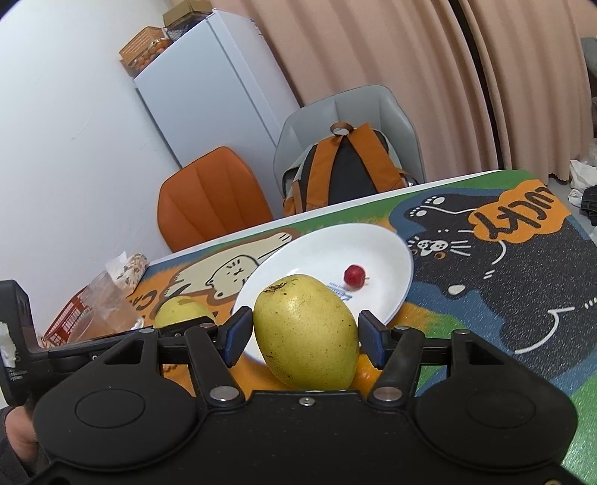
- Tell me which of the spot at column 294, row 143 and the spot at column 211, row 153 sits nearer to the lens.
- The spot at column 294, row 143
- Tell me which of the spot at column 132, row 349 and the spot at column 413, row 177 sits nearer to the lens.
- The spot at column 132, row 349
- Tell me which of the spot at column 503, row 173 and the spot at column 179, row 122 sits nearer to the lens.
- The spot at column 503, row 173
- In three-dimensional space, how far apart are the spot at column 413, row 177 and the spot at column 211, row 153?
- 32.9 in
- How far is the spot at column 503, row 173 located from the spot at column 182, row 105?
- 47.2 in
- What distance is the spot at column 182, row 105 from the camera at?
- 40.2 in
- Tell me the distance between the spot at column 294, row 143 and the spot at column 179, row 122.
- 24.3 in
